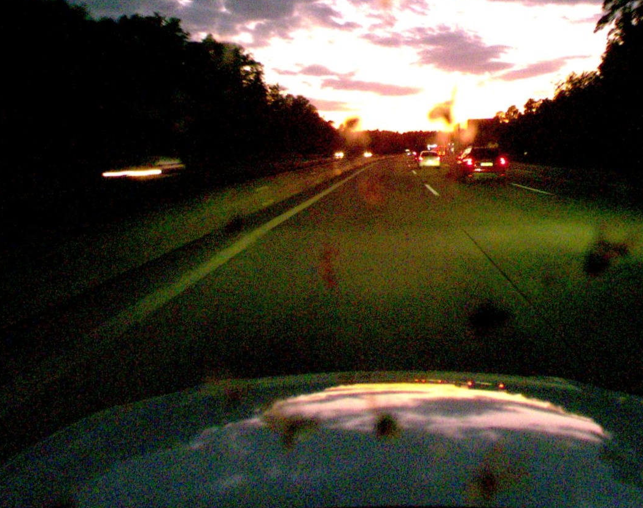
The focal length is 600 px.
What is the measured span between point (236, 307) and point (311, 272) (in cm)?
176

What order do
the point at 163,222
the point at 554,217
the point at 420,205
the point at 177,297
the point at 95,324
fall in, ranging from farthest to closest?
the point at 420,205, the point at 554,217, the point at 163,222, the point at 177,297, the point at 95,324

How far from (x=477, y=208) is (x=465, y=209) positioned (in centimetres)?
37

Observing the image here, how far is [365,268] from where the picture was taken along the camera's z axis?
8.00 meters

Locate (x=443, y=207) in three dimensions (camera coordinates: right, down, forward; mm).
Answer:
(3270, -1207, 15937)

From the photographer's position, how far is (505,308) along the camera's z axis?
5772 millimetres

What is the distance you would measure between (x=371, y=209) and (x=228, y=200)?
4.21m

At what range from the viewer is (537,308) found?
5.82 m

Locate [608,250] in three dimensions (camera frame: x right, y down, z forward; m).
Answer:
(4.33, -0.02, 8.81)

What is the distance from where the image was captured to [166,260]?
9007mm

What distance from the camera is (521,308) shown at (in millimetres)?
5798

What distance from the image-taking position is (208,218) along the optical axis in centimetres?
1197

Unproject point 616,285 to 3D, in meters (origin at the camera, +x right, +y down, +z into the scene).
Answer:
(3.31, 0.36, 6.57)

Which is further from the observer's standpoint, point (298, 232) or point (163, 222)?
point (298, 232)

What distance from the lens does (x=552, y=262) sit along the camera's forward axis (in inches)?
316

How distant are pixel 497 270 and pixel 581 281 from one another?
1151 millimetres

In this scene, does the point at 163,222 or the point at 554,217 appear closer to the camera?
the point at 163,222

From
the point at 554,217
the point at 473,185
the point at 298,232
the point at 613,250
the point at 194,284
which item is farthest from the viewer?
the point at 473,185

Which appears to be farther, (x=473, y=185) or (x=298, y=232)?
(x=473, y=185)

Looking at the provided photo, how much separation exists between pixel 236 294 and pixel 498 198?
13852 millimetres

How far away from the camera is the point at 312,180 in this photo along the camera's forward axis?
26.4 meters

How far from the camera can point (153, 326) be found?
5689mm

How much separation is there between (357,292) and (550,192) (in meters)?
15.8
